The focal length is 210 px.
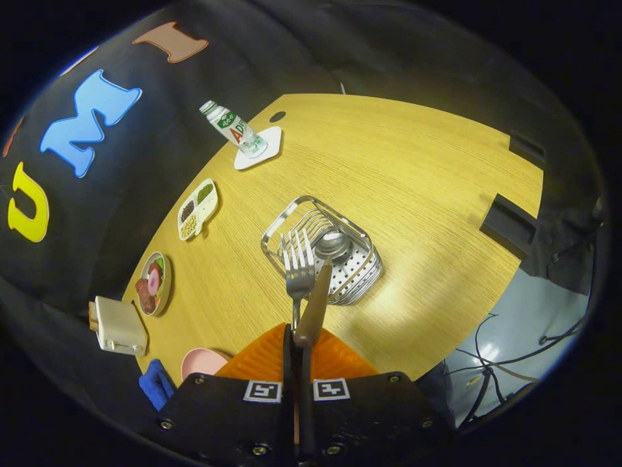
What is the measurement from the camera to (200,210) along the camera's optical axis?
45.6 centimetres

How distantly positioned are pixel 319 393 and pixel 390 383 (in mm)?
29

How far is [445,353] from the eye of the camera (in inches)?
5.78

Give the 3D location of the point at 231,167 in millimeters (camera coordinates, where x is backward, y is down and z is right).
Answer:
(-514, -203, -208)

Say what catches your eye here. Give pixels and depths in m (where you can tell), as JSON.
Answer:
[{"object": "wire cutlery holder", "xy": [343, 281]}, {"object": "fork", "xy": [299, 266]}, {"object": "white coaster", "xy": [261, 153], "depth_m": 0.447}, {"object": "table", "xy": [429, 168], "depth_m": 0.255}, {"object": "pink plate", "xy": [202, 362], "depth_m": 0.255}, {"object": "cream toaster", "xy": [118, 325]}]

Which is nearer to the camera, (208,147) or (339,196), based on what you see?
(339,196)

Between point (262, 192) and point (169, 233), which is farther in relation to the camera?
point (169, 233)

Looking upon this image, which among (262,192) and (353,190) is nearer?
(353,190)

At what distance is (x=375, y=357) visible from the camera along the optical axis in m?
0.180

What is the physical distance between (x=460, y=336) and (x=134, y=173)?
2.726 feet

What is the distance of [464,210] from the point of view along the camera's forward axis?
20.7cm

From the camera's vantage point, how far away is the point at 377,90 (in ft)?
1.720

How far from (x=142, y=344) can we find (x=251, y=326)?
0.424m

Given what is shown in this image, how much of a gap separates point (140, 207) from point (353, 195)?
2.183ft

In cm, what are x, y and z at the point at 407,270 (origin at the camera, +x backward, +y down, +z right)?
(-21.2, 4.5, 10.6)

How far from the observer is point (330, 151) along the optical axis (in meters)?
0.364

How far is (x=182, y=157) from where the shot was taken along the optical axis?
0.546 meters

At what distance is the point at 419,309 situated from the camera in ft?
0.610
